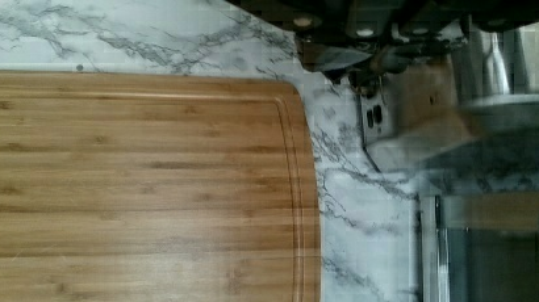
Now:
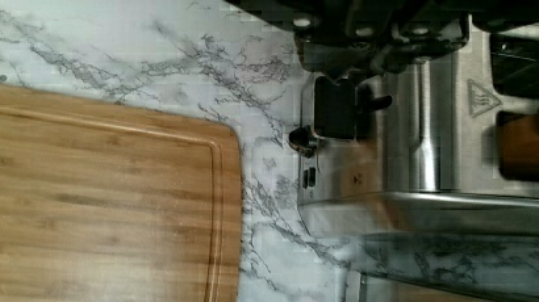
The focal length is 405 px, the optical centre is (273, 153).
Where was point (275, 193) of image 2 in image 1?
[339, 140]
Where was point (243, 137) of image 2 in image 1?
[302, 91]
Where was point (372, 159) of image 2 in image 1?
[444, 77]
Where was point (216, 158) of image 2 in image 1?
[282, 113]
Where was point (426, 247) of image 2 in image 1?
[487, 171]
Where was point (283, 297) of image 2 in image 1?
[360, 231]
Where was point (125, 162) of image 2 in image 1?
[203, 126]
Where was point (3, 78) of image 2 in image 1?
[79, 67]
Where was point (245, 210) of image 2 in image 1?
[314, 158]
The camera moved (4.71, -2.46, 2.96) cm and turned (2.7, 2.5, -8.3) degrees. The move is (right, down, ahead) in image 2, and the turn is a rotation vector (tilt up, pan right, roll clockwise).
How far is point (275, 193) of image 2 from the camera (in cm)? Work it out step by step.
Same point in image 1: (339, 140)
Lens distortion: small
Without the rotation = (339, 140) rotated by (-2.7, -2.5, 8.3) degrees = (321, 167)
Parallax in x = 321 − 275 = 46 px
Pixels from centre = 321 − 273 = 48 px
Depth = (focal length × move right − pixels from centre × move ahead) / parallax = (405 × 4.71 − 48 × 2.96) / 46 = (1907.55 − 142.08) / 46 = 1765.47 / 46 = 38.4 cm
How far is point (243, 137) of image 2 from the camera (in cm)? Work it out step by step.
Same point in image 1: (302, 91)
Lens distortion: small
Without the rotation = (302, 91) rotated by (-2.7, -2.5, 8.3) degrees = (291, 114)
Parallax in x = 291 − 243 = 48 px
Pixels from centre = 291 − 273 = 18 px
Depth = (focal length × move right − pixels from centre × move ahead) / parallax = (405 × 4.71 − 18 × 2.96) / 48 = (1907.55 − 53.28) / 48 = 1854.27 / 48 = 38.6 cm
